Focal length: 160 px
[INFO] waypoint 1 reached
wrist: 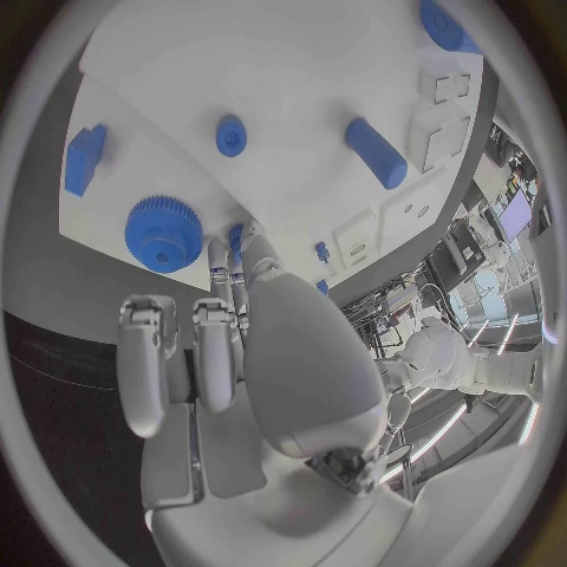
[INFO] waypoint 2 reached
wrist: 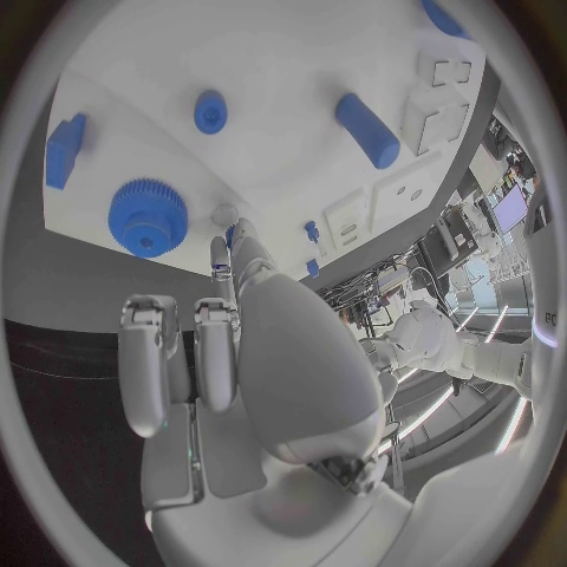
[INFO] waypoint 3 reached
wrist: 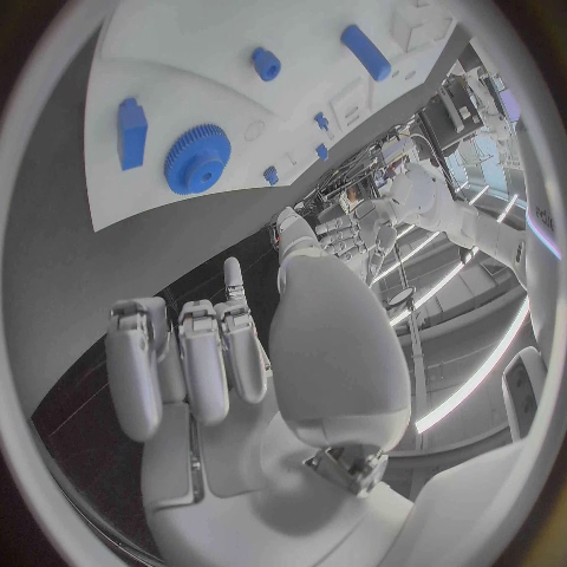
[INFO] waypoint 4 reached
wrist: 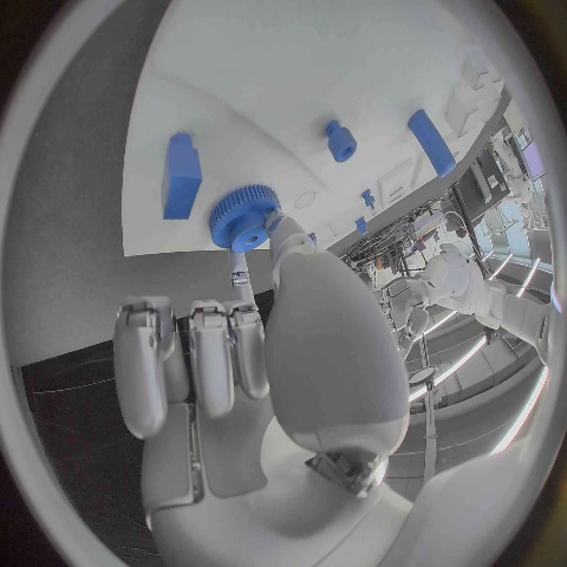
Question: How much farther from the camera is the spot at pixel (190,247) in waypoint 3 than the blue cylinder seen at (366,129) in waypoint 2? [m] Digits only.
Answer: 0.253

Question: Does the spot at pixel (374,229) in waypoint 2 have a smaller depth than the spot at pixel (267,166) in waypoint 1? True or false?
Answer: False

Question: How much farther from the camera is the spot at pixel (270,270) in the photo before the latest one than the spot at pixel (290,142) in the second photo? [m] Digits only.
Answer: 1.013

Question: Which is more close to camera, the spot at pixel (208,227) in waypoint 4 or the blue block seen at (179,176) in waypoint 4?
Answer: blue block seen at (179,176) in waypoint 4

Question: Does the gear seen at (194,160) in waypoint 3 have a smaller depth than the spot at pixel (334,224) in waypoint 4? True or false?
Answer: True

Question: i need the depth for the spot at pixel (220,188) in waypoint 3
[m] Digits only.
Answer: 0.193

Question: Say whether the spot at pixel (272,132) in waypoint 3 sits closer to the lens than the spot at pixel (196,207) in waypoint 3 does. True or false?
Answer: True

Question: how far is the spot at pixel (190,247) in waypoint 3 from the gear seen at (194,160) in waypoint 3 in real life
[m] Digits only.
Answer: 0.245

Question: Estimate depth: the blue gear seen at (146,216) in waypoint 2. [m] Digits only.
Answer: 0.078

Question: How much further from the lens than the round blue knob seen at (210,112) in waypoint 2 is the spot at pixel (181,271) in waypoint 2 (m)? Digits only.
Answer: 0.134

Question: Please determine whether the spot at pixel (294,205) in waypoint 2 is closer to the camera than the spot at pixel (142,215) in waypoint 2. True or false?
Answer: False

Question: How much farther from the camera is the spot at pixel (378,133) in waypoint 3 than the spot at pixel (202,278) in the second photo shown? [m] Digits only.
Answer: 0.186

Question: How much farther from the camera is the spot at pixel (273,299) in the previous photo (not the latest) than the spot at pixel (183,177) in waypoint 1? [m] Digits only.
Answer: 0.971

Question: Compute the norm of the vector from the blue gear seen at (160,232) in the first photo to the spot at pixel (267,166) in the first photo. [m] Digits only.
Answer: 0.077

